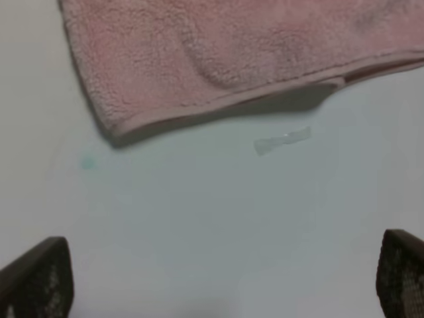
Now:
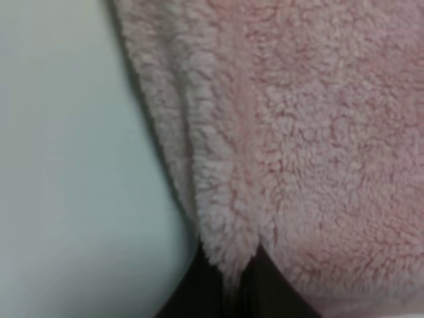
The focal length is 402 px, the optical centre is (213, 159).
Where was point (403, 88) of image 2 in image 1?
out of view
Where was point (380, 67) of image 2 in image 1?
out of view
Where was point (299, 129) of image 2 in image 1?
out of view
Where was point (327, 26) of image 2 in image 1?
out of view
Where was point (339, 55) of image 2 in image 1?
out of view
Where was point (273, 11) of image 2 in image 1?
out of view
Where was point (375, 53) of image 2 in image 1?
out of view
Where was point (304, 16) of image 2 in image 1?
out of view
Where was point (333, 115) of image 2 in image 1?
out of view
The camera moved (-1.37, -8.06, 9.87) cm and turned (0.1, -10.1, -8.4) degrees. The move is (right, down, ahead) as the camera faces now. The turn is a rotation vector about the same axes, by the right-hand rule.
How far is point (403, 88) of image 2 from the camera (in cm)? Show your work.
Same point in image 1: out of view, so can't triangulate
Depth ≈ 12.3 cm
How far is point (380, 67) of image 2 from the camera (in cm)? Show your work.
Same point in image 1: out of view, so can't triangulate
Depth ≈ 12.0 cm
